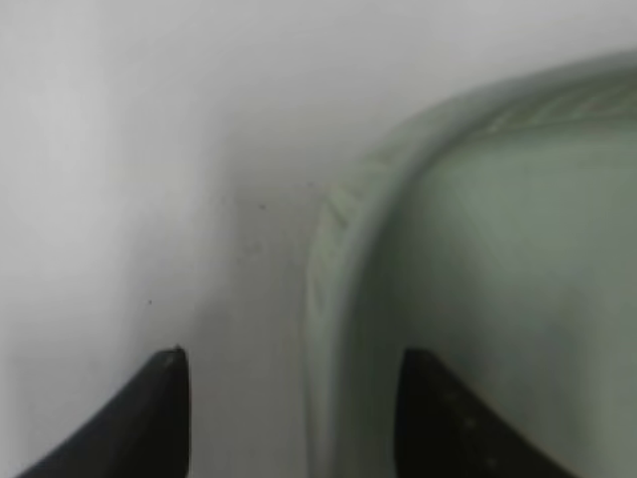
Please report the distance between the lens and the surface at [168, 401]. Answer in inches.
3.9 inches
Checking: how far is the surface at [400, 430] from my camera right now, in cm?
11.7 centimeters
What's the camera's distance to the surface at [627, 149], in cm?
15.0 centimeters
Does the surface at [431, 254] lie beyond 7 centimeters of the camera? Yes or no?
yes
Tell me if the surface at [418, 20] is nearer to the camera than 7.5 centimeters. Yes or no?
no
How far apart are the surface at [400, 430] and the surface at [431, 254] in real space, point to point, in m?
0.045 meters
